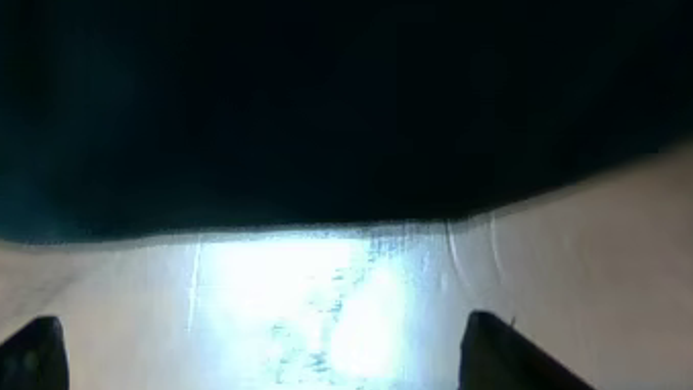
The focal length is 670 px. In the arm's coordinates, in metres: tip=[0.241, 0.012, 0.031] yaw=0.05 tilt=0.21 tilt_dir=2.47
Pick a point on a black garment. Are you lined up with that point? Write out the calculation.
Black garment: at (309, 74)
Going straight down, the gripper lands at: (293, 236)
Offset right in the picture: about 0.003 m
Offset up in the picture: about 0.035 m
Picture right, in the arm's axes = (cos(yaw), sin(yaw)) = (cos(0.05), sin(0.05)) = (0.999, 0.050)
Picture up, in the arm's axes = (-sin(yaw), cos(yaw)) = (-0.050, 0.999)
Move = offset right * picture right + offset up * picture up = 0.003 * (0.999, 0.050) + 0.035 * (-0.050, 0.999) = (0.001, 0.035) m
Target = tip + move = (0.241, 0.012) + (0.001, 0.035) = (0.242, 0.047) m
Distance to move = sqrt(0.001^2 + 0.035^2) = 0.035 m
Lined up (within 0.02 m)? 0.035 >= 0.02, so no
